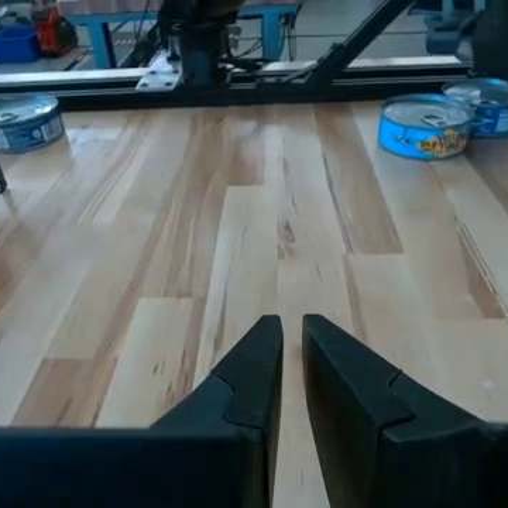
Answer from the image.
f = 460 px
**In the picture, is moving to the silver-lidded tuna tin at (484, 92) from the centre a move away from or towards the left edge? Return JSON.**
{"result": "away from"}

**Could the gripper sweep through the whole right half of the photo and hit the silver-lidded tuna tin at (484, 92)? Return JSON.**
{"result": "yes"}

